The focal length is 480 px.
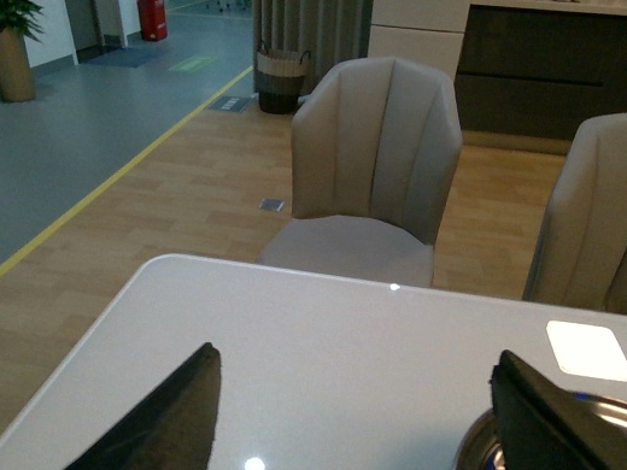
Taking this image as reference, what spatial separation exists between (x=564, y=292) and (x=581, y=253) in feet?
0.342

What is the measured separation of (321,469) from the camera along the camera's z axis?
0.467m

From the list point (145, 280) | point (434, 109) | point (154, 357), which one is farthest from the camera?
point (434, 109)

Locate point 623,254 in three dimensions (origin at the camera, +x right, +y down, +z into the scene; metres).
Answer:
(0.725, 0.047, 1.116)

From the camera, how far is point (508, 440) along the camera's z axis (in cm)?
9.0

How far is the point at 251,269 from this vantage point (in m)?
0.764

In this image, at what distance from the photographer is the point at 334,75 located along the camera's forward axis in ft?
4.326

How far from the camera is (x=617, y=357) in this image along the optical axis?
24.83 inches

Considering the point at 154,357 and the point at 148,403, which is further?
the point at 154,357

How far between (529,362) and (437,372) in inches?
5.07

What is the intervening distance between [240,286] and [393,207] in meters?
0.822

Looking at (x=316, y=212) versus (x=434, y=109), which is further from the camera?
(x=316, y=212)

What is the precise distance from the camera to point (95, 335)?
61.7 centimetres

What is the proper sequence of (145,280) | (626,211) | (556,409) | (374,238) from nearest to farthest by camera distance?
(556,409)
(145,280)
(626,211)
(374,238)

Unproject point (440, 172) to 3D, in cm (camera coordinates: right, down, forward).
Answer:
(33.1, -16.1, 126.4)

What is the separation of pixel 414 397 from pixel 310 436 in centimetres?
13.5

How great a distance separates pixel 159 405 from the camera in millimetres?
77

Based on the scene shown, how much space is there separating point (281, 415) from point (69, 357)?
0.903ft

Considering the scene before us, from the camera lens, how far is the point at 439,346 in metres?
0.634

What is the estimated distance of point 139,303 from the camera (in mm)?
679

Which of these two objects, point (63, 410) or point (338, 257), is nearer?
point (63, 410)

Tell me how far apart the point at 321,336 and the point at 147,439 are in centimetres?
58.2

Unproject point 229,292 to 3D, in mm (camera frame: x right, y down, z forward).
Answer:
(-125, 85, 712)
